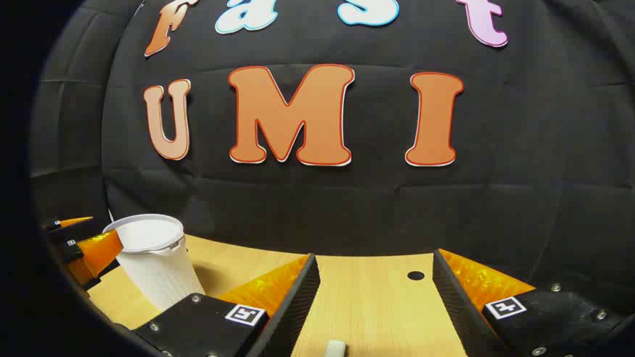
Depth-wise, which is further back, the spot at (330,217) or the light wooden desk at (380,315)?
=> The spot at (330,217)
